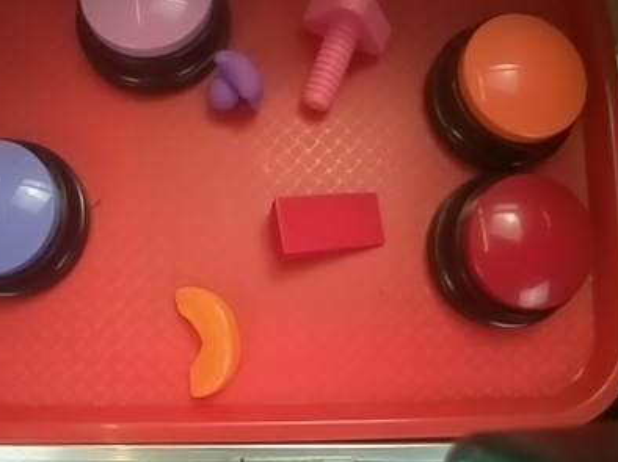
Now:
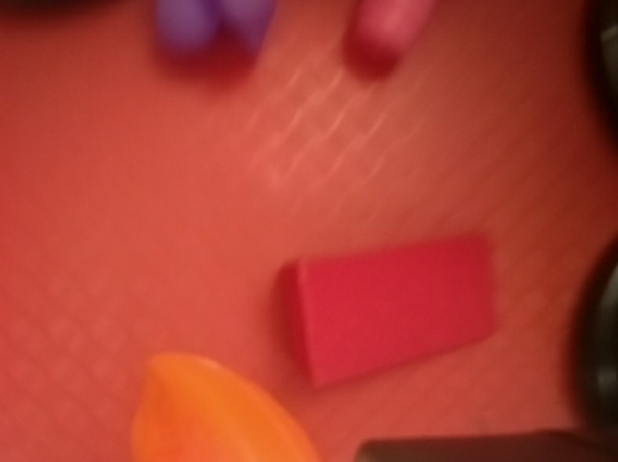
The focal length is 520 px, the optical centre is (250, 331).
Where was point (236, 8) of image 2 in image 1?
[245, 91]
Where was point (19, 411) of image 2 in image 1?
[138, 284]
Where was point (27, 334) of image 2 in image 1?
[143, 245]
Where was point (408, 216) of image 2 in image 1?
[334, 186]
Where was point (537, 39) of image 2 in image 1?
[399, 97]
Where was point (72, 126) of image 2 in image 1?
[168, 146]
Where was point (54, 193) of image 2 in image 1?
[159, 178]
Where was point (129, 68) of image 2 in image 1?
[195, 119]
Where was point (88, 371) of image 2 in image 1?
[173, 264]
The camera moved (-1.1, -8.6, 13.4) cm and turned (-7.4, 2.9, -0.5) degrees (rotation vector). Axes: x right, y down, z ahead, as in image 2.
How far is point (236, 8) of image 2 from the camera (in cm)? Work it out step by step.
Match in image 1: (245, 91)
Lens distortion: too large to triangulate
Depth by eye ≈ 11.9 cm
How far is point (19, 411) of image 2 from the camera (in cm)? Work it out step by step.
Match in image 1: (138, 284)
Lens distortion: small
Corrected for the turn = (138, 284) rotated by (7.4, -2.9, 0.5) degrees = (108, 213)
Parallax in y = 213 - 411 = -198 px
Pixels from centre = 213 - 331 = -118 px
Depth = (focal length × move down - pixels from centre × move ahead) / parallax = (520 × (-8.6) - (-118) × 13.4) / (-198) = (-4472 - (-1581.2)) / (-198) = -2890.8 / (-198) = 14.6 cm
